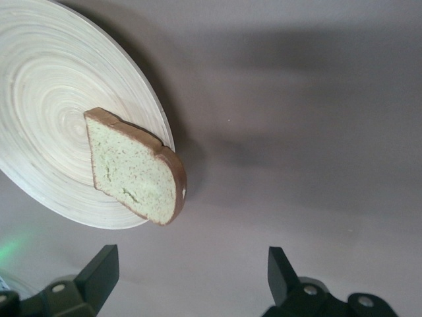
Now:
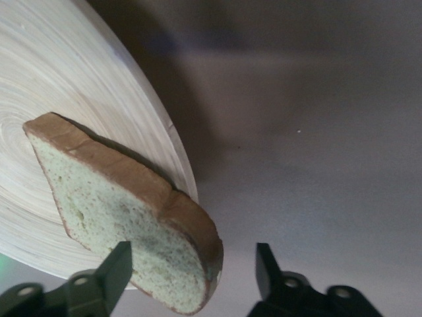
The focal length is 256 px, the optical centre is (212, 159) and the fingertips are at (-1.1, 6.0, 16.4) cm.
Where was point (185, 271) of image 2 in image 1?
[166, 188]
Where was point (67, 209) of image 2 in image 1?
[99, 166]
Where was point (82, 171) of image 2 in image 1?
[116, 136]
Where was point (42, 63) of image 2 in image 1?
[100, 80]
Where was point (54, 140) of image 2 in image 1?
[102, 120]
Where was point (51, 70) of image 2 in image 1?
[103, 84]
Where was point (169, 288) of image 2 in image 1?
[157, 206]
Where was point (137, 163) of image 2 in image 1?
[144, 132]
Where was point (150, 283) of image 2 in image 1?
[146, 207]
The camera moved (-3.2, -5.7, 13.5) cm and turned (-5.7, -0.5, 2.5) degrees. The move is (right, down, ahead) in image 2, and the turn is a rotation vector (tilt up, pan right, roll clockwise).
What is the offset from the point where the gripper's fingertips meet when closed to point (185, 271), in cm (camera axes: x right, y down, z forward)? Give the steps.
In image 1: (166, 188)
Lens distortion: small
Without the rotation = (166, 188) rotated by (5.7, 0.5, -2.5) degrees = (169, 164)
Disparity in y = 164 − 271 = -107 px
Pixels from centre = 164 − 159 = 5 px
Depth = (focal length × move down − pixels from centre × move ahead) ÷ disparity = (256 × (-5.7) − 5 × 13.5) ÷ (-107) = (-1459.2 − 67.5) ÷ (-107) = -1526.7 ÷ (-107) = 14.3 cm
Right of the camera = (x − centre x) × depth ÷ focal length = (185 − 212) × 14.3 ÷ 256 = -1.5 cm
Down from the camera = (y − centre y) × depth ÷ focal length = (271 − 159) × 14.3 ÷ 256 = 6.3 cm
From the fingertips = (right, down, depth) − fingertips = (-1.5, 6.3, 14.3) − (-1.1, 6.0, 16.4) = (-0.4, 0.3, -2.1) cm
Between the fingers? yes
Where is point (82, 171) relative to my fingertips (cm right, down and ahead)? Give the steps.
In image 1: (116, 136)
Lens distortion: small
Without the rotation = (116, 136) rotated by (5.7, 0.5, -2.5) degrees = (116, 114)
Disparity in y = 114 − 171 = -57 px
Pixels from centre = 114 − 159 = -45 px
Depth = (focal length × move down − pixels from centre × move ahead) ÷ disparity = (256 × (-5.7) − (-45) × 13.5) ÷ (-57) = (-1459.2 − (-607.5)) ÷ (-57) = -851.7 ÷ (-57) = 14.9 cm
Right of the camera = (x − centre x) × depth ÷ focal length = (82 − 212) × 14.9 ÷ 256 = -7.6 cm
Down from the camera = (y − centre y) × depth ÷ focal length = (171 − 159) × 14.9 ÷ 256 = 0.7 cm
From the fingertips = (right, down, depth) − fingertips = (-7.6, 0.7, 14.9) − (-1.1, 6.0, 16.4) = (-6.5, -5.3, -1.5) cm
Between the fingers? no
